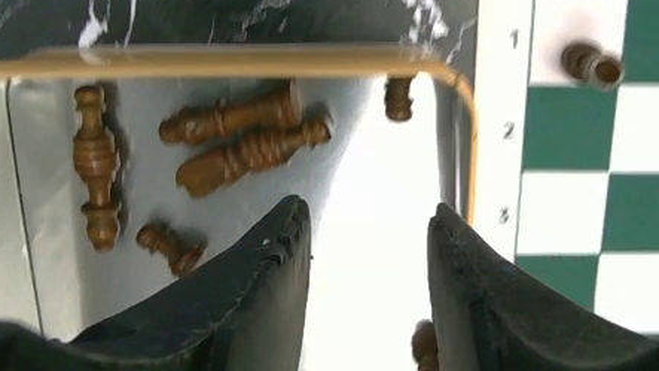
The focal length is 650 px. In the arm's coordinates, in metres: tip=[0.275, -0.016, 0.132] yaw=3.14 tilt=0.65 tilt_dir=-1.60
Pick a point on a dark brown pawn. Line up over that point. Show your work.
Dark brown pawn: at (397, 99)
Where the gripper would land: (363, 117)
Offset right in the image ≈ 0.013 m
Offset up in the image ≈ 0.009 m
Image right, in the arm's axes = (cos(yaw), sin(yaw)) = (cos(3.14), sin(3.14)) = (-1.000, 0.002)
Image up, in the arm's axes = (-sin(yaw), cos(yaw)) = (-0.002, -1.000)
Move = offset right × image right + offset up × image up = 0.013 × (-1.000, 0.002) + 0.009 × (-0.002, -1.000) = (-0.013, -0.009) m
Goal = tip + move = (0.275, -0.016) + (-0.013, -0.009) = (0.262, -0.025) m
Distance to move = √((-0.013)² + (-0.009)²) = 0.016 m
Lined up already (within 0.02 m)? 0.016 < 0.02, so yes
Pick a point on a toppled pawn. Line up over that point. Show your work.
Toppled pawn: at (589, 64)
Where the gripper would land: (363, 117)
Offset right in the image ≈ 0.081 m
Offset up in the image ≈ 0.024 m
Image right, in the arm's axes = (cos(yaw), sin(yaw)) = (cos(3.14), sin(3.14)) = (-1.000, 0.002)
Image up, in the arm's axes = (-sin(yaw), cos(yaw)) = (-0.002, -1.000)
Move = offset right × image right + offset up × image up = 0.081 × (-1.000, 0.002) + 0.024 × (-0.002, -1.000) = (-0.081, -0.024) m
Goal = tip + move = (0.275, -0.016) + (-0.081, -0.024) = (0.194, -0.040) m
Distance to move = √((-0.081)² + (-0.024)²) = 0.084 m
Lined up already (within 0.02 m)? 0.084 ≥ 0.02, so no
